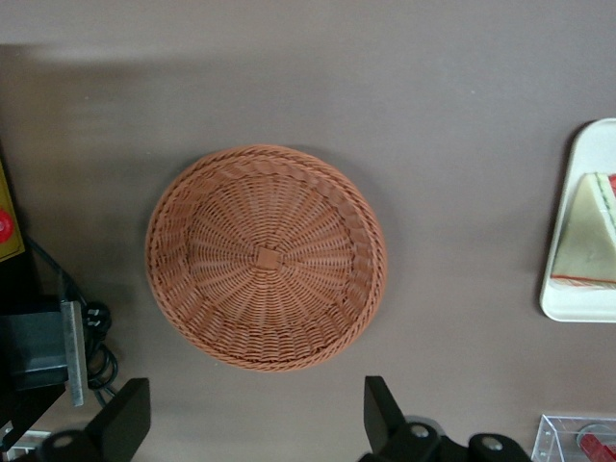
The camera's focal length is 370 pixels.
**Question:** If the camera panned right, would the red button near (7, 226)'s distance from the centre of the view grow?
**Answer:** Yes.

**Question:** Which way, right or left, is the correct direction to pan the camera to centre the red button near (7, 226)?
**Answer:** Left.

